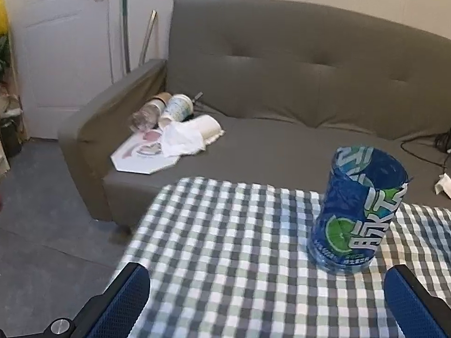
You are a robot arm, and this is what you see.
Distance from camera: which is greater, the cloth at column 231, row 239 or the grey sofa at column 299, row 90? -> grey sofa
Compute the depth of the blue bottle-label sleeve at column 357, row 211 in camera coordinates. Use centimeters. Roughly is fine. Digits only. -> 21
